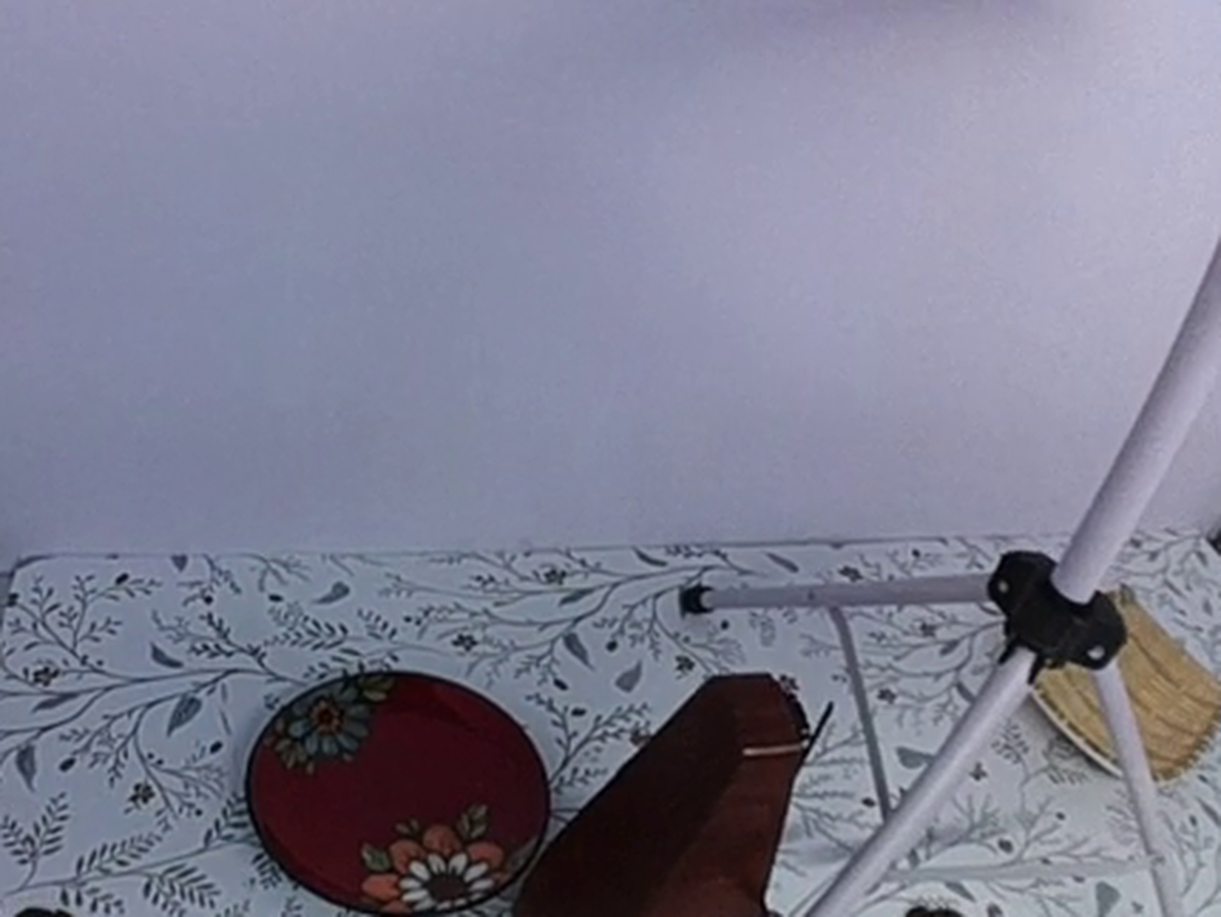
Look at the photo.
Give the depth of the red disc seen at (x=393, y=787) relative to the camera.
[1] 29.9 cm [2] 49.8 cm
2

how far away is the tripod leg seen at (x=1131, y=753) from the camera in this shot
[1] 34.9 cm [2] 19.7 cm
1

For my lab report, what is the width of the red disc seen at (x=393, y=787)?
[1] 32.4 cm [2] 15.6 cm [3] 67.3 cm [4] 7.5 cm
2

